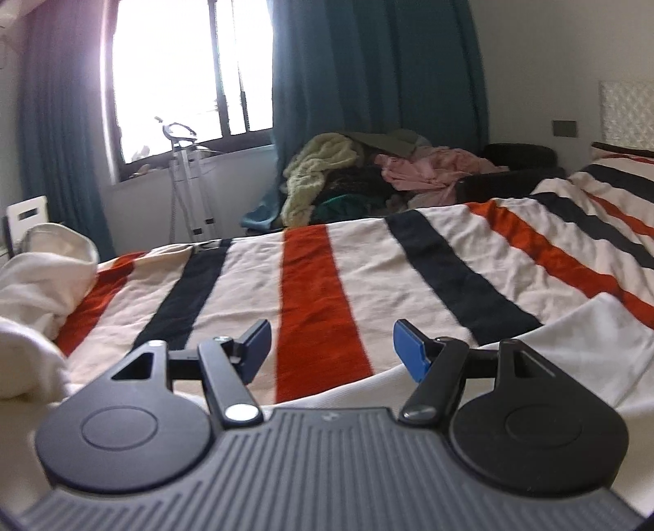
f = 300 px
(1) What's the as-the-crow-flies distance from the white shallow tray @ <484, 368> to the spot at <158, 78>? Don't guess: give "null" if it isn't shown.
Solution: null
